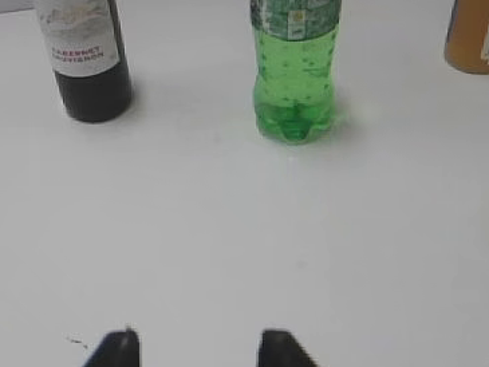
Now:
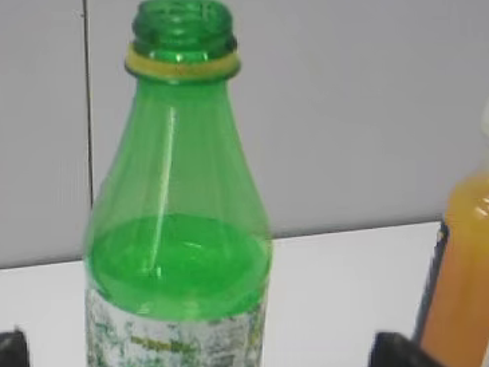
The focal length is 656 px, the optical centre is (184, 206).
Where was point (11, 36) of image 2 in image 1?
out of view
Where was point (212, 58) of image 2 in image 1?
out of view
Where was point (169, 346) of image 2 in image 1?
out of view
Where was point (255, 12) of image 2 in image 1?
out of view
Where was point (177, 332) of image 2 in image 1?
out of view
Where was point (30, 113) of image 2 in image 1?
out of view
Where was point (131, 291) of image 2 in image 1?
out of view
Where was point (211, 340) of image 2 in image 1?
out of view
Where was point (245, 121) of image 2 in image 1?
out of view
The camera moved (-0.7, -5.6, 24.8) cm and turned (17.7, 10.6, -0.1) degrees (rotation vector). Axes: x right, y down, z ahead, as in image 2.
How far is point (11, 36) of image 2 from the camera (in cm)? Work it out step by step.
Match in image 1: out of view, so can't triangulate
Depth: about 41.9 cm
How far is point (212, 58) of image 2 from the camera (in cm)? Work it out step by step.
Match in image 1: out of view, so can't triangulate
Depth: about 17.9 cm
